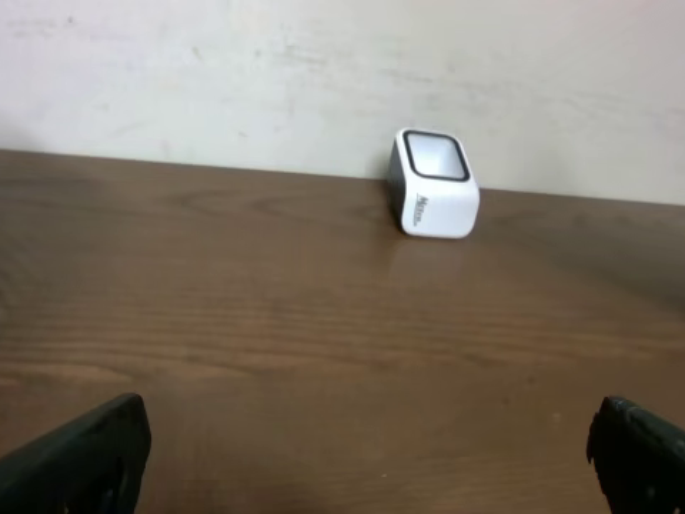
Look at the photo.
(1) Checking: how far is point x=76, y=347 from my camera right now? Tell me briefly.
Solution: Seen from the camera, point x=76, y=347 lies at a depth of 0.317 m.
(2) Now find how far point x=294, y=43 is from point x=9, y=346. Tell me briefly.
Solution: Point x=9, y=346 and point x=294, y=43 sit about 0.405 m from each other.
(3) From the camera's point of view, is point x=240, y=390 more than 0.7 m away?
Solution: no
(4) Estimate how far from the lens point x=294, y=43 is. Tell me briefly.
Solution: The range from the camera to point x=294, y=43 is 0.529 m.
(5) Point x=366, y=356 is how far from the camera? Tell me briefly.
Solution: Relative to the camera, point x=366, y=356 sits at a depth of 0.351 m.
